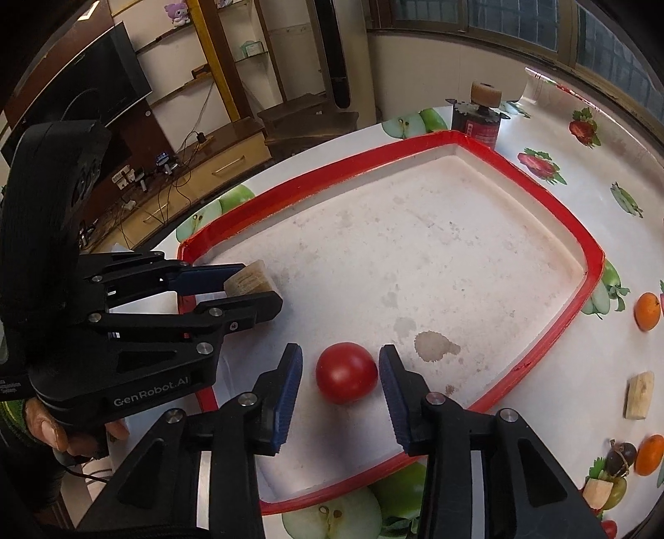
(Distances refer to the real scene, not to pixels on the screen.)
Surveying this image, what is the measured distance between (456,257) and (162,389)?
18.9cm

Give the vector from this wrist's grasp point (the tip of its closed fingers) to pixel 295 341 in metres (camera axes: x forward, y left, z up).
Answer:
(0.028, 0.028, 0.001)

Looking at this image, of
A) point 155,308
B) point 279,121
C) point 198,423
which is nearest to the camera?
point 198,423

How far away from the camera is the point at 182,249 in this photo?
0.179 metres

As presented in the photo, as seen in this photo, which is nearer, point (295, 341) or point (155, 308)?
point (295, 341)

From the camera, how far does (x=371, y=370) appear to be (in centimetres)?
11.9

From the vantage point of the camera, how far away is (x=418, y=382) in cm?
9.1

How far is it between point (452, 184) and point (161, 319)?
0.813 ft

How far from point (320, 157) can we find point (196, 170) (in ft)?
4.921

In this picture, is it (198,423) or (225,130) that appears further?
(225,130)

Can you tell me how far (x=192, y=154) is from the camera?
1.361 meters

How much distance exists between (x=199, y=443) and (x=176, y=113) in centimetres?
206.5

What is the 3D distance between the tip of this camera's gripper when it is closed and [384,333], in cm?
3.6

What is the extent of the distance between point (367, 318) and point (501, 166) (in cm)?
20.0

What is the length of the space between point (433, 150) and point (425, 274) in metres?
0.156

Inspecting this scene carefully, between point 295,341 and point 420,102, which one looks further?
point 420,102

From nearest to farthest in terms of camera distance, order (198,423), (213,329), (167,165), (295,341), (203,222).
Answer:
(198,423), (213,329), (295,341), (203,222), (167,165)

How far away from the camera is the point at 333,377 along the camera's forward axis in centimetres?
11.8

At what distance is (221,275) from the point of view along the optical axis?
0.158 metres

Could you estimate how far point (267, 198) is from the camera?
0.197 meters

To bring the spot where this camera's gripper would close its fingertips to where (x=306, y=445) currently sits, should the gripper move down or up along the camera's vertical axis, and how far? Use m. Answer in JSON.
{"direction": "down", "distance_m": 0.054}

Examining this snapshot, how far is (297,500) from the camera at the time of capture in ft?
0.288

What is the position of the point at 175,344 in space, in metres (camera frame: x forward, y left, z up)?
(0.083, 0.063, -0.023)

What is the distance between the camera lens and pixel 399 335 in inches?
5.89

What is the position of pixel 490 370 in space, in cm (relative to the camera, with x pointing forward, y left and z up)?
(12.8, -9.2, -5.2)

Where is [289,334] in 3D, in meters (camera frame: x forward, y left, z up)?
(0.160, 0.031, -0.032)

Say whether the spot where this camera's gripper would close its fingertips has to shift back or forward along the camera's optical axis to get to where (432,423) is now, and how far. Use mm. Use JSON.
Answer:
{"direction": "back", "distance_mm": 59}
